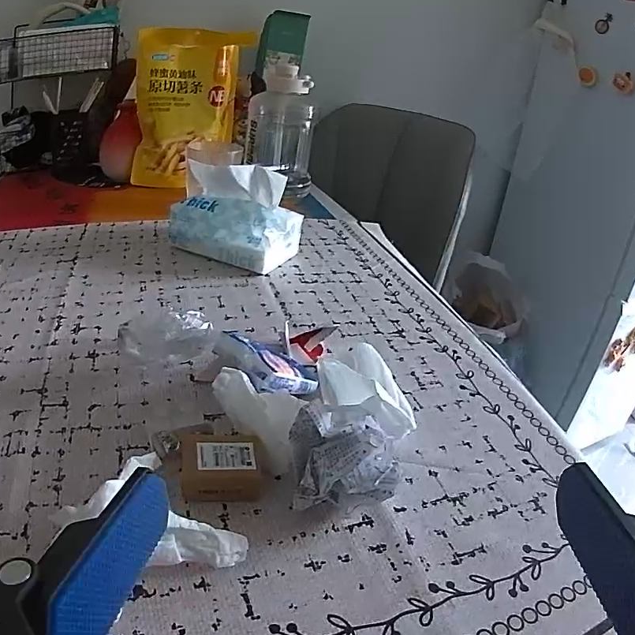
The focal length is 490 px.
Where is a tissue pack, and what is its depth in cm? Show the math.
Location: (240, 233)
Edge pixels: (226, 262), (241, 198)
Span in the image = √((241 - 226)² + (262 - 198)²) = 66 px
True span ≈ 7.6 cm
Depth = focal length · true span / span in the image = 490 · 7.6 / 66 = 56.4 cm
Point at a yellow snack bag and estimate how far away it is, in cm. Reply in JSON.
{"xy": [187, 69], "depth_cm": 69.3}
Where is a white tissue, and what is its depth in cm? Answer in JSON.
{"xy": [187, 539], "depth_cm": 21.6}
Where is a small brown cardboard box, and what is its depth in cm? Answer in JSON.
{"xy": [218, 464], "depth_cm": 25.9}
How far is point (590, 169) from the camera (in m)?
1.14
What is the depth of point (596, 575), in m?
0.08
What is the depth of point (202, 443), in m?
0.27
